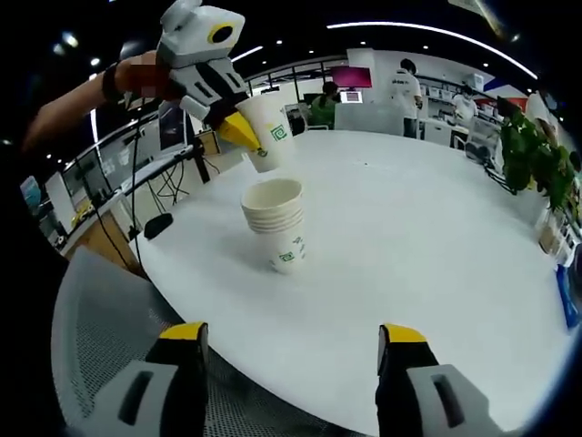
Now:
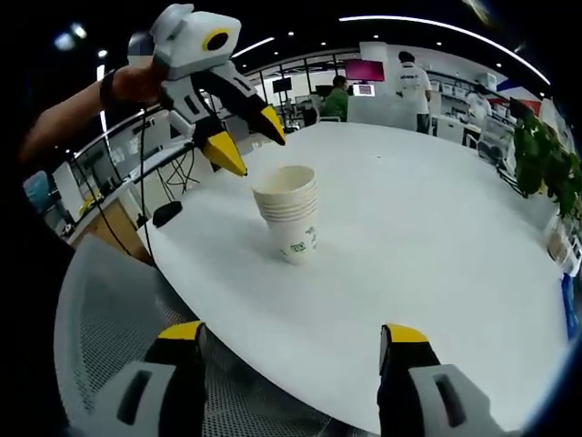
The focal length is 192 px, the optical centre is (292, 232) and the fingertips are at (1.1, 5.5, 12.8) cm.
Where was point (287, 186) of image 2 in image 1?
[273, 199]
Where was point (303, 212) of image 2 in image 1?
[290, 223]
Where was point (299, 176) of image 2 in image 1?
[285, 189]
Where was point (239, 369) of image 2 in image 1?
[235, 379]
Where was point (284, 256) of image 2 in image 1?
[273, 266]
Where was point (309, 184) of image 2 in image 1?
[295, 198]
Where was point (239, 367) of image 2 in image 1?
[235, 377]
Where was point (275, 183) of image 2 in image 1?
[262, 195]
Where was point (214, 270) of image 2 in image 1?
[205, 281]
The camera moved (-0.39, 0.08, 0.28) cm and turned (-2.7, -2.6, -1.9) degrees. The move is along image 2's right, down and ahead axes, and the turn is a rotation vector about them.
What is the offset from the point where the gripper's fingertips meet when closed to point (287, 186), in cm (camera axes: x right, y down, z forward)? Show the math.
Same point in image 1: (273, 199)
Lens distortion: small
With the camera's turn undone = (273, 199) rotated by (2.7, 2.6, 1.9) degrees = (283, 189)
Disparity in x = 283 − 287 = -4 px, too small to triangulate
Depth by eye ≈ 24.7 cm
Right of the camera ≈ -0.6 cm
Down from the camera ≈ -6.1 cm
Offset = (right, down, depth) − fingertips = (-0.6, -6.1, 24.7) − (1.1, 5.5, 12.8) = (-1.7, -11.6, 11.9) cm
Between the fingers? no
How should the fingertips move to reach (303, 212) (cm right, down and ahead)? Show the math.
Same point in image 1: (290, 223)
Lens distortion: small
With the camera's turn undone = (290, 223) rotated by (2.7, 2.6, 1.9) degrees = (299, 214)
Disparity in x = 299 − 303 = -4 px, too small to triangulate
Depth by eye ≈ 20.5 cm
Right of the camera = (x − centre x) × depth / focal length = (303 − 292) × 20.5 / 192 = 1.2 cm
Down from the camera = (y − centre y) × depth / focal length = (212 − 232) × 20.5 / 192 = -2.1 cm
Offset = (right, down, depth) − fingertips = (1.2, -2.1, 20.5) − (1.1, 5.5, 12.8) = (0.1, -7.6, 7.7) cm
Between the fingers? no
